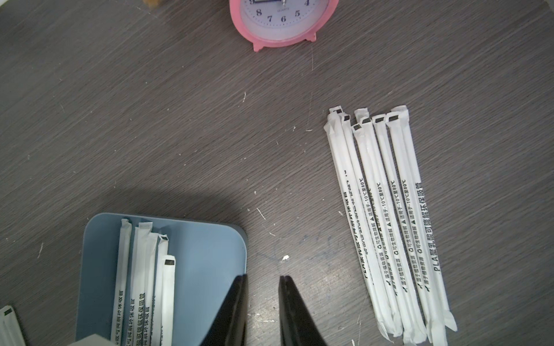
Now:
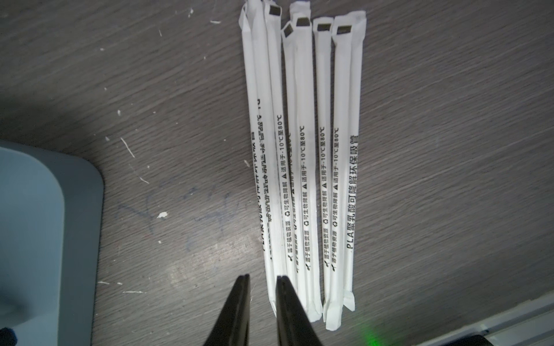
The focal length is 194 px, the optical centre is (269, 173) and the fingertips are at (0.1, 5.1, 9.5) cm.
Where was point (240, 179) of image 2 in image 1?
[337, 225]
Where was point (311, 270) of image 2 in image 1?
[408, 292]
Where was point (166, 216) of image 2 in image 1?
[288, 258]
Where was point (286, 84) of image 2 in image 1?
[361, 158]
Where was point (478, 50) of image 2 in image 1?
[499, 108]
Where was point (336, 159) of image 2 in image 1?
[409, 201]
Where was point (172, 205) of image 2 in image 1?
[291, 249]
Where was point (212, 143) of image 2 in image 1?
[315, 202]
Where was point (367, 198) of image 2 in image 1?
[441, 227]
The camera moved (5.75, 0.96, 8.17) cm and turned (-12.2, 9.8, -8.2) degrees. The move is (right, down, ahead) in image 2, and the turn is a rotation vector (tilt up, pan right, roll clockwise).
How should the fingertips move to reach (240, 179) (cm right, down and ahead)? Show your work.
Same point in image 1: (337, 225)
Lens distortion: small
Corrected for the turn = (337, 225) rotated by (12.2, -9.8, 8.2) degrees = (295, 187)
Disparity in x = 295 - 240 = 55 px
Pixels from centre = 295 - 269 = 26 px
Depth = (focal length × move right - pixels from centre × move ahead) / disparity = (194 × 5.75 - 26 × 8.17) / 55 = (1115.5 - 212.42) / 55 = 903.08 / 55 = 16.4 cm
Right of the camera = (x - centre x) × depth / focal length = (240 - 269) × 16.4 / 194 = -2.5 cm
Down from the camera = (y - centre y) × depth / focal length = (179 - 173) × 16.4 / 194 = 0.5 cm
Offset = (right, down, depth) - fingertips = (-2.5, 0.5, 16.4) - (0.1, 5.1, 9.5) = (-2.6, -4.6, 6.9) cm
Would the fingertips close on that exact spot? no
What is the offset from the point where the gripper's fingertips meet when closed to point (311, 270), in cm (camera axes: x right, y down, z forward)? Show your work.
Same point in image 1: (408, 292)
Lens distortion: small, but non-square pixels can throw off triangulation
Estimated depth ≈ 16.5 cm
Right of the camera ≈ 3.6 cm
Down from the camera ≈ 7.7 cm
Offset = (right, down, depth) - fingertips = (3.6, 7.7, 16.5) - (0.1, 5.1, 9.5) = (3.5, 2.6, 7.0) cm
Would the fingertips close on that exact spot? no
